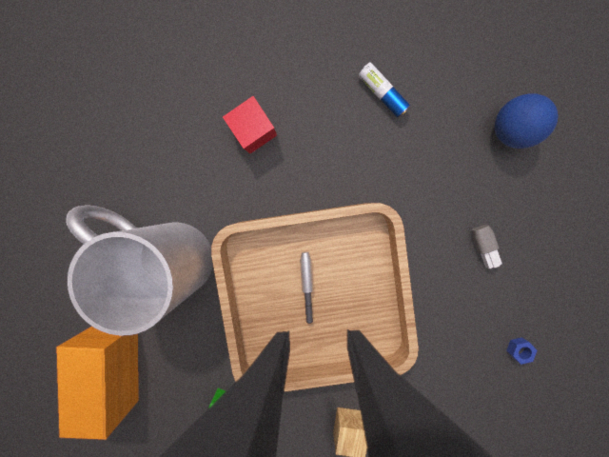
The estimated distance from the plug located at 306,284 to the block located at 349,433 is 5.5 in.
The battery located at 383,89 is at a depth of 10.4 in.
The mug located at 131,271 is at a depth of 10.7 in.
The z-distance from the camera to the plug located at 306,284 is 11.0 in.
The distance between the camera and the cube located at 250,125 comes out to 9.9 in.
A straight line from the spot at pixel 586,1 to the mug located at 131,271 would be 18.0 in long.
